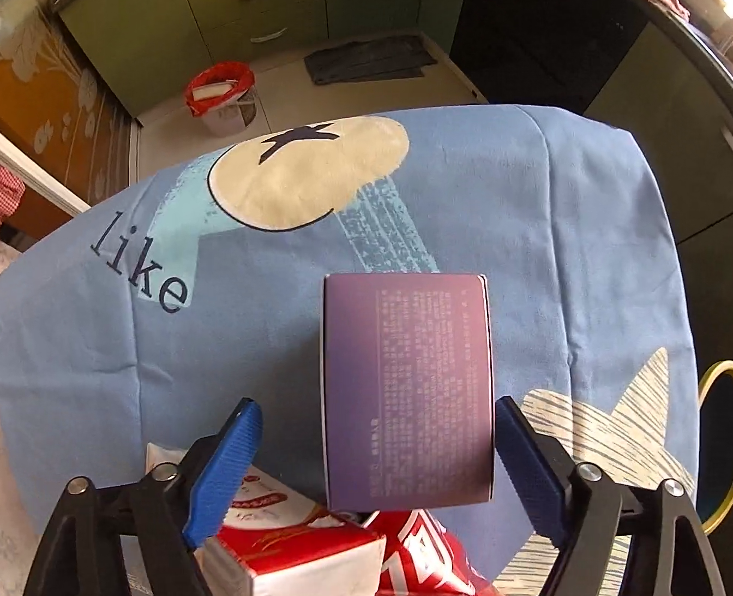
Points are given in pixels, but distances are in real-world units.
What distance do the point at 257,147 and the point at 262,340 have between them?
0.380 feet

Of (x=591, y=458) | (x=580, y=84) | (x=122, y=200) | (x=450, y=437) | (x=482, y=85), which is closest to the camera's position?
(x=450, y=437)

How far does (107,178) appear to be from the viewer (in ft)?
2.85

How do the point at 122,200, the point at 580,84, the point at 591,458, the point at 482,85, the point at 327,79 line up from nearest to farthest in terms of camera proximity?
1. the point at 591,458
2. the point at 122,200
3. the point at 580,84
4. the point at 482,85
5. the point at 327,79

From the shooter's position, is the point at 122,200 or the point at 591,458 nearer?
the point at 591,458

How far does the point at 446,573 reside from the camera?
10.0 cm

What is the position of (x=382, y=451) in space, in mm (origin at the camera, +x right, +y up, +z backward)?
(5, -46, -93)

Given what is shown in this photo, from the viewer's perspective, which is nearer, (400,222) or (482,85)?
(400,222)

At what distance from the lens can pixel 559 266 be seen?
0.610ft

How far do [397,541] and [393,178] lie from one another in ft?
0.58

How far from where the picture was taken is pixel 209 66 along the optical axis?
970 mm

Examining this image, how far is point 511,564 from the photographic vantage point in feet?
0.48

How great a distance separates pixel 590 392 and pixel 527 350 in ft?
0.18

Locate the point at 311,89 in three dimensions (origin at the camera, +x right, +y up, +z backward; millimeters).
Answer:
(-215, 816, -1123)

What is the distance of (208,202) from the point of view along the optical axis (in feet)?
0.57

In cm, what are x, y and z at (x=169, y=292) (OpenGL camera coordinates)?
(-11.6, 0.5, -17.5)

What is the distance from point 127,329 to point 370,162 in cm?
17.8

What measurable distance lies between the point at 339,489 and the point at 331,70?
144.9 cm

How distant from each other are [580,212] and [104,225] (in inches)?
12.53

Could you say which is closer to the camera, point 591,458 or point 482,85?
point 591,458

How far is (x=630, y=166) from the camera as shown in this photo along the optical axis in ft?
0.62

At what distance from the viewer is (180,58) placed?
862 mm

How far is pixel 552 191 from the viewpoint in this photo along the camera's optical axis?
0.19m
